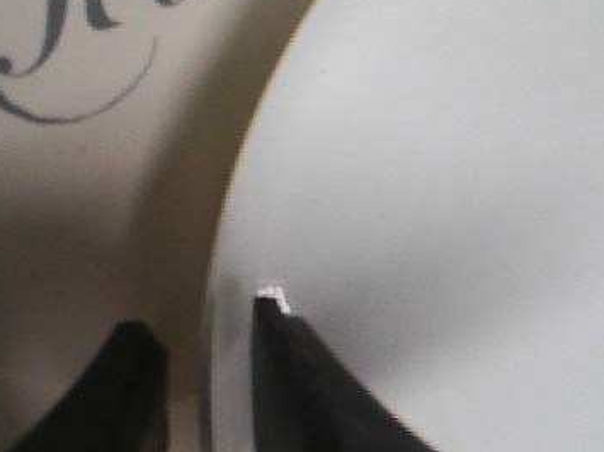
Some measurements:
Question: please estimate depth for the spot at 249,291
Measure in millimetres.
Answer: 133 millimetres.

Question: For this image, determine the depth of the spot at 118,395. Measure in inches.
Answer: 3.8 inches.

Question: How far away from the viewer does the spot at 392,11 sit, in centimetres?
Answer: 13.8 centimetres.

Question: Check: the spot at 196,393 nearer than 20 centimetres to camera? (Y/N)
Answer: Y.

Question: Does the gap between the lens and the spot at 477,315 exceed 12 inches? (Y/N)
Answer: N.

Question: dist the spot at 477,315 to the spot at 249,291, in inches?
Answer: 1.8 inches.

